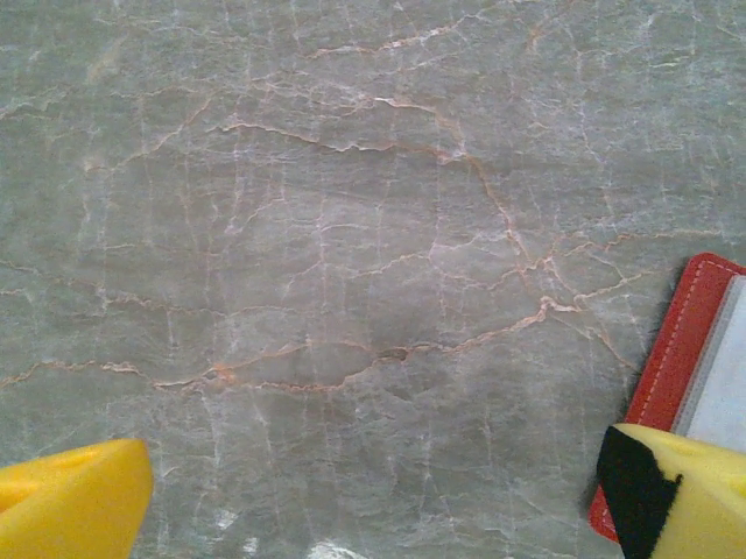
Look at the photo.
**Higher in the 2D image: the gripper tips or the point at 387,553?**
The gripper tips are higher in the 2D image.

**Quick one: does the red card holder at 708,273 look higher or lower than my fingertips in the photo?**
In the photo, the red card holder at 708,273 appears higher than the fingertips.

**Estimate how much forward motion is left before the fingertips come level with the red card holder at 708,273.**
Counting only the direction the gripper points, the red card holder at 708,273 is ahead of the jaw tips by 7.8 centimetres.

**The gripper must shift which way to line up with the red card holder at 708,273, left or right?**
The red card holder at 708,273 is positioned to the gripper's right.

